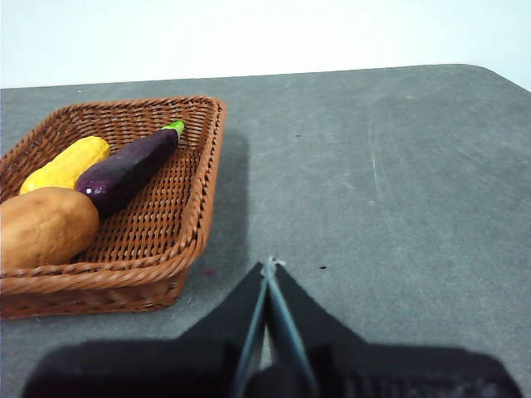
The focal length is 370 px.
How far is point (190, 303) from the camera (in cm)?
27.0
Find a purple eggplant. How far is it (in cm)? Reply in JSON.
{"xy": [111, 182], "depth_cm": 31.4}
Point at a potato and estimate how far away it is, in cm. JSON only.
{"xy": [51, 224], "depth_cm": 25.3}
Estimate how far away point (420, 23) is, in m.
0.657
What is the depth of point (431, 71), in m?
0.681
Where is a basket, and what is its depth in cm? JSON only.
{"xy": [131, 271], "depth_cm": 20.9}
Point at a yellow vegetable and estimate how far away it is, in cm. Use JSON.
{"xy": [61, 173], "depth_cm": 32.0}
